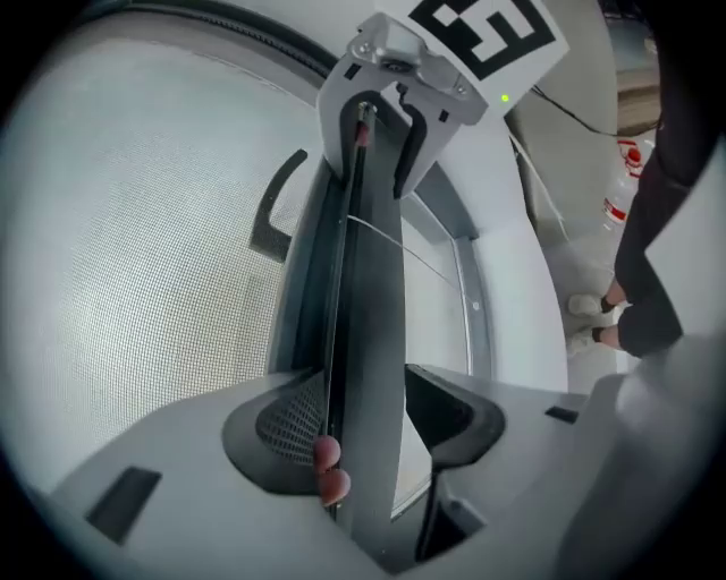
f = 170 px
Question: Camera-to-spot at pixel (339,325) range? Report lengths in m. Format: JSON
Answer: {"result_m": 0.102}

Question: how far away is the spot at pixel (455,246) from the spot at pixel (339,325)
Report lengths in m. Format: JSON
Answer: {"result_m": 0.834}

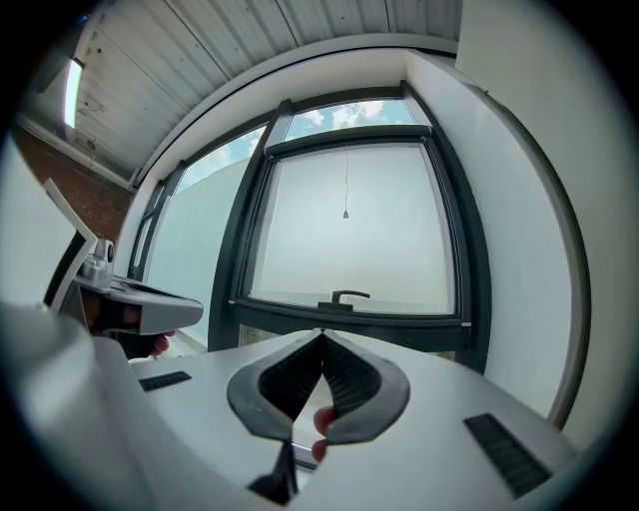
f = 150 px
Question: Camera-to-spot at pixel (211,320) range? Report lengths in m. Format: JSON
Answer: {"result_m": 0.500}

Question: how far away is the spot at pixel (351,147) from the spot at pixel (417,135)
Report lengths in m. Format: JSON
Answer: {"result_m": 0.315}

